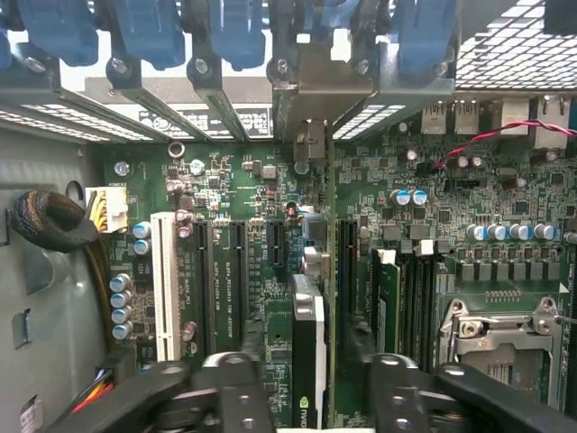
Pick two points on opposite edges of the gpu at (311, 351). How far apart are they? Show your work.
Actual size ~ 1.3 cm
Opposite edges: (292, 351), (325, 351)
Size in the image = 325 - 292 = 33 px
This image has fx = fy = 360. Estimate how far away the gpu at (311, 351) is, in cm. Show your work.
Distance = focal length * actual size / size in the image = 360 * 1.3 / 33 = 14.2 cm
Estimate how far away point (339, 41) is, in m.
0.09
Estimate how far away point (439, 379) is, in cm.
9.8
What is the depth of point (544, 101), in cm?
17.2
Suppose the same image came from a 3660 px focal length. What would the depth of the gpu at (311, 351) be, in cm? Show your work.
Distance = focal length * actual size / size in the image = 3660 * 1.3 / 33 = 144.2 cm
